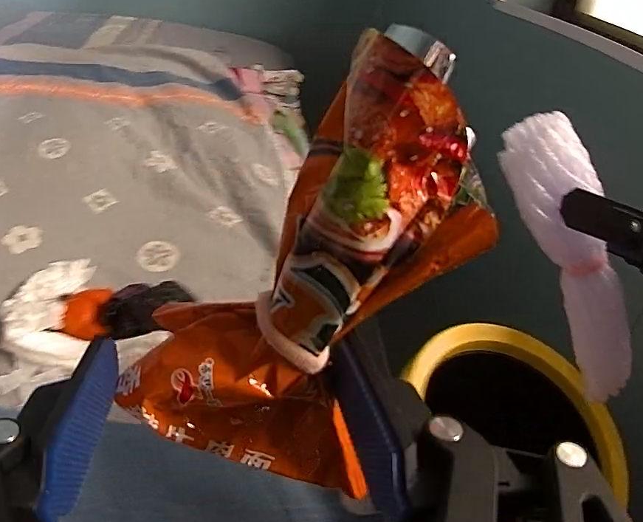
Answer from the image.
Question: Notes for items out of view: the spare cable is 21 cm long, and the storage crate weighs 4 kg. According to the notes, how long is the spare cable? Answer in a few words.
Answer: 21 cm

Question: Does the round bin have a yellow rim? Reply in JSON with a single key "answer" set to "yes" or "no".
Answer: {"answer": "yes"}

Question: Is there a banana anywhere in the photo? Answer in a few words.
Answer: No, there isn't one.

Question: Estimate the camera's range to the black scrap at (x=135, y=310). (in centimetres)
Answer: 34.8 centimetres

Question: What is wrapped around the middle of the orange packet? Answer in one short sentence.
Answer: A pale pink band is wrapped around the middle of the orange packet.

Question: What is the range offset of point (x=303, y=317) behind point (x=450, y=466), in centimetres?
Answer: 3.1 centimetres

Question: Say which is more distant from the camera: point (x=57, y=330) or the crumpled orange snack bag at (x=371, y=229).
Answer: point (x=57, y=330)

Question: Along the viewing direction, how far away is point (x=450, y=206), in centimetres?
Answer: 9.9 centimetres

